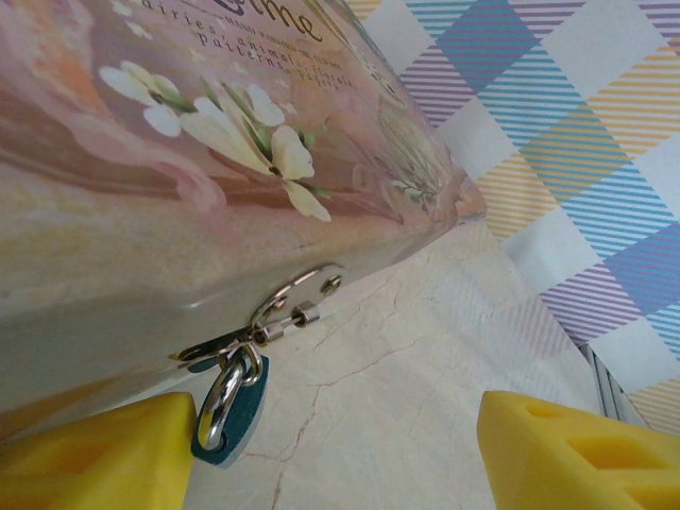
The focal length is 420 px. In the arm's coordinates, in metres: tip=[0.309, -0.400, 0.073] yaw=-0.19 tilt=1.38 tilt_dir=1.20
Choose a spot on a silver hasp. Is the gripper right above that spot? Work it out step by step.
Silver hasp: at (299, 285)
Spot straight below the gripper: (211, 482)
Error right in the picture ≈ -0.023 m (as if seen from straight overhead; perspective puts the point's pixel right of the landing spot)
Error up in the picture ≈ 0.015 m
Picture right, in the arm's axes = (cos(yaw), sin(yaw)) = (cos(-0.19), sin(-0.19)) = (0.982, -0.189)
Picture up, in the arm's axes = (-sin(yaw), cos(yaw)) = (0.189, 0.982)
Move = error right × picture right + error up × picture up = -0.023 × (0.982, -0.189) + 0.015 × (0.189, 0.982) = (-0.020, 0.019) m
Target = tip + move = (0.309, -0.400) + (-0.020, 0.019) = (0.289, -0.381) m
Length of the move = √((-0.020)² + 0.019²) = 0.028 m
Lined up (within 0.02 m)? 0.028 ≥ 0.02, so no
